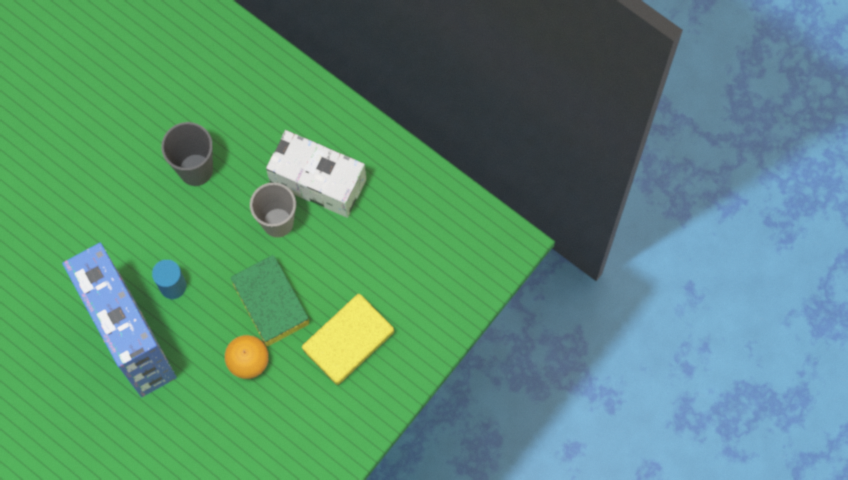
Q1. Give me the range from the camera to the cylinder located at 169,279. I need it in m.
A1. about 2.75 meters

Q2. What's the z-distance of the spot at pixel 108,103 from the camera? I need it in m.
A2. about 2.90 meters

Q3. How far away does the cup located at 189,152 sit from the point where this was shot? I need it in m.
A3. about 2.86 meters

